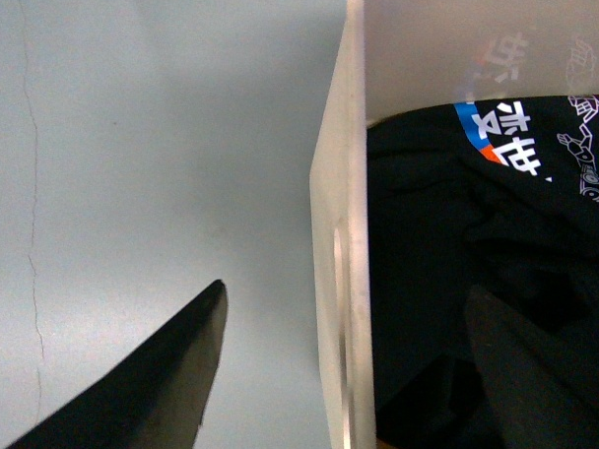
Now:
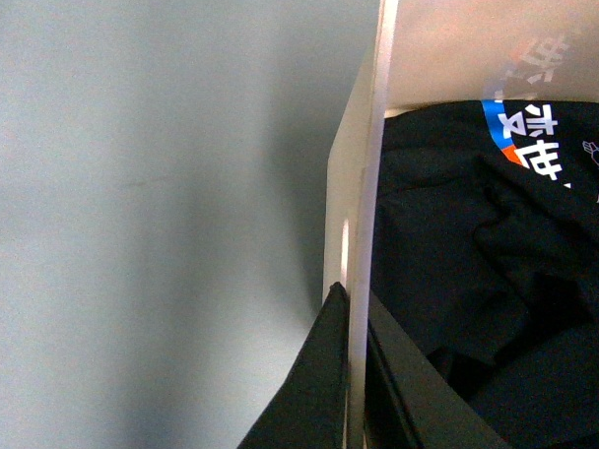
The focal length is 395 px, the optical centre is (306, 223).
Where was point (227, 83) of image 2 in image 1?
[169, 49]
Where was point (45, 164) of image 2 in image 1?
out of view
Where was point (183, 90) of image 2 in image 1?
[117, 61]
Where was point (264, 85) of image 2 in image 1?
[214, 49]
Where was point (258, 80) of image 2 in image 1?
[206, 43]
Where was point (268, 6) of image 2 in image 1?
out of view
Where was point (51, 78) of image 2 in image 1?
out of view
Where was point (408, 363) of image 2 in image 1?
on the gripper
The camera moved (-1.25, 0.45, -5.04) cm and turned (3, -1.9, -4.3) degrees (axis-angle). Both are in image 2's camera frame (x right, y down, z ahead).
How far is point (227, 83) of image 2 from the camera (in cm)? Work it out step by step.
Match in image 1: (169, 49)
Lens distortion: small
With the camera's turn undone = (169, 49) rotated by (-3, 1.9, 4.3) degrees = (198, 66)
Disparity in x = 198 - 227 = -29 px
Pixels from centre = 198 - 306 = -108 px
Depth = (focal length * move right - pixels from centre * move ahead) / disparity = (395 * (-1.25) - (-108) * (-5.04)) / (-29) = (-493.75 - 544.32) / (-29) = -1038.07 / (-29) = 35.8 cm
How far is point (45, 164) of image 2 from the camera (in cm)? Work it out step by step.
Match in image 1: out of view, so can't triangulate
Depth ≈ 33.9 cm
